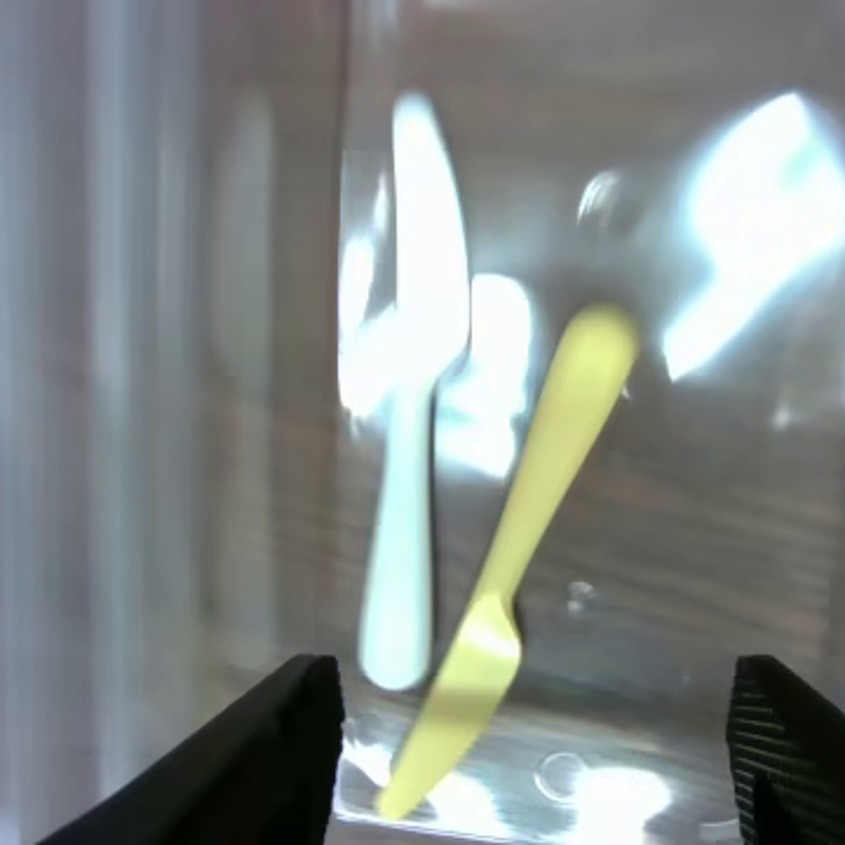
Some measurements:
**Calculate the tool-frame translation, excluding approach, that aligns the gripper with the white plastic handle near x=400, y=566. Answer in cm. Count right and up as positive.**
(-3.8, -6.8)

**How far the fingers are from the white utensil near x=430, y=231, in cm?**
15.5

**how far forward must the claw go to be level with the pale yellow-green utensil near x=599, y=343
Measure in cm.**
13.6

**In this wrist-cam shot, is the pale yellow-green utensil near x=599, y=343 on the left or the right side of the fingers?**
right

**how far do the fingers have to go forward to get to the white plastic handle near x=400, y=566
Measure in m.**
0.123

